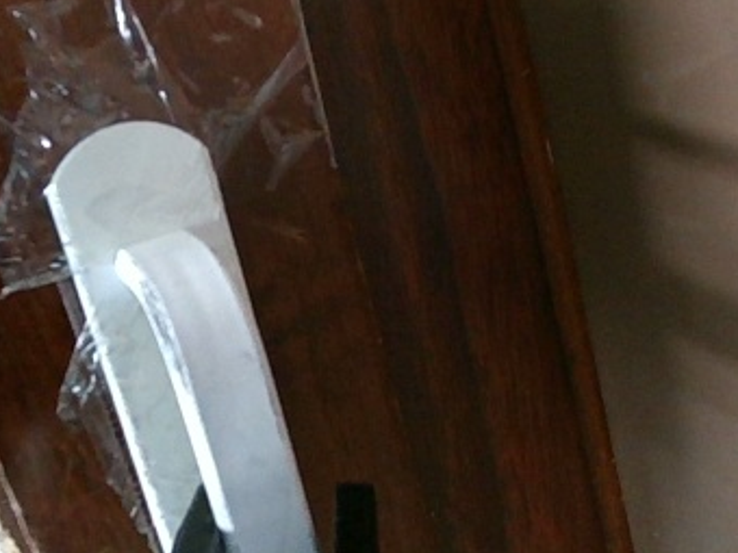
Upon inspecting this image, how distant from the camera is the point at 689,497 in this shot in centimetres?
30.4

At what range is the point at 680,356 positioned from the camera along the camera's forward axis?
0.277 meters

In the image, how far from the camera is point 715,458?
0.923 feet

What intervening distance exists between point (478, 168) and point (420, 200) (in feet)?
0.080

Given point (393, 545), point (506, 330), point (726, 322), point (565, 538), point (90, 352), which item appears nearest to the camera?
point (90, 352)

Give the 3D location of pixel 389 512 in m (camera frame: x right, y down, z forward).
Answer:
(0.005, 0.057, 0.208)

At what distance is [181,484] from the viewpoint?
160mm

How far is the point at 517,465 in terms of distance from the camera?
0.326m

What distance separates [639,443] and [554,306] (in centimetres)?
6.0

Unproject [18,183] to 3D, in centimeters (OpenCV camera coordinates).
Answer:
(-6.3, -1.7, 14.7)

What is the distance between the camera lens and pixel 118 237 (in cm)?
14.7

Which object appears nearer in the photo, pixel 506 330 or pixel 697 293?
pixel 697 293

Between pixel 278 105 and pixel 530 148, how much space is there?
146mm

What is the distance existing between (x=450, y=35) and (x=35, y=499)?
0.606 feet

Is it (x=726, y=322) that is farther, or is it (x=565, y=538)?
(x=565, y=538)

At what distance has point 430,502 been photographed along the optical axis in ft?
1.026

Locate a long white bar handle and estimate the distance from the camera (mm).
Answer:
(181, 315), 133 mm

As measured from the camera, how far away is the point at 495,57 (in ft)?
0.915

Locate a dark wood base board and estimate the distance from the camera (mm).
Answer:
(450,185), 283 mm
